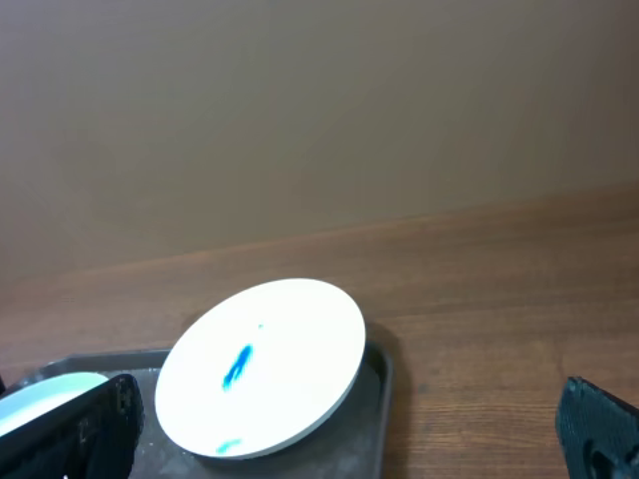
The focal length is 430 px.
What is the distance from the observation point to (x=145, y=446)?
0.35 meters

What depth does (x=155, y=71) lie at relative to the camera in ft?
1.95

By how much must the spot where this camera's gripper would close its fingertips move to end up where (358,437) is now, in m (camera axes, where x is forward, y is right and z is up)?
(0.208, 0.021, -0.105)

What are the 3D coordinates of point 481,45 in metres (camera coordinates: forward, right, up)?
(0.504, 0.195, 0.233)

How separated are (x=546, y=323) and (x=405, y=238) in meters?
0.24

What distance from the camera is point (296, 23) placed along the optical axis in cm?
53.2

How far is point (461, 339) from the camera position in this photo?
1.187 feet

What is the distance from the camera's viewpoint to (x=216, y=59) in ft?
1.87

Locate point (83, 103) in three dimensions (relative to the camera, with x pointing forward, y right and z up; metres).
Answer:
(0.633, -0.333, 0.194)

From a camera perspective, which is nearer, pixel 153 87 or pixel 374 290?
pixel 374 290

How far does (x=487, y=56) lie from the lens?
50.8 cm

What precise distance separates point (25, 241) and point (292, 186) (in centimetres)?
49.1

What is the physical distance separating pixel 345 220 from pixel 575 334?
0.37 meters

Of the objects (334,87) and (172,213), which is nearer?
(334,87)

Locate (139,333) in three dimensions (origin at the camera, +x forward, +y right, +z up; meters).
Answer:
(0.523, -0.211, -0.111)

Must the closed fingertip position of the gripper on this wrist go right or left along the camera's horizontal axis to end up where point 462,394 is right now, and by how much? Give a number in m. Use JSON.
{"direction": "right", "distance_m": 0.099}

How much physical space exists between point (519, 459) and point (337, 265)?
32.5 cm

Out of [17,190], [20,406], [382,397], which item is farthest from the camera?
[17,190]

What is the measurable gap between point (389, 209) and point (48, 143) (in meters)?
0.52

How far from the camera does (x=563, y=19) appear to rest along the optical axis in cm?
47.4

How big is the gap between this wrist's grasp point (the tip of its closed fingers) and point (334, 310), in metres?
0.30

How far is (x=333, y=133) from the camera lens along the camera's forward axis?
587 mm

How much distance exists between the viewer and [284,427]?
316 millimetres

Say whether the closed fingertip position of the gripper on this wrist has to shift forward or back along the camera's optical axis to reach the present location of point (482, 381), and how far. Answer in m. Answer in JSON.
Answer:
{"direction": "forward", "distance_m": 0.221}

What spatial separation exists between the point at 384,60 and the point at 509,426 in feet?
1.42

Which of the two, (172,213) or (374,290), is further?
(172,213)

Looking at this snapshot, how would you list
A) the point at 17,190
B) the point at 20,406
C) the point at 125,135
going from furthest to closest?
the point at 17,190
the point at 125,135
the point at 20,406
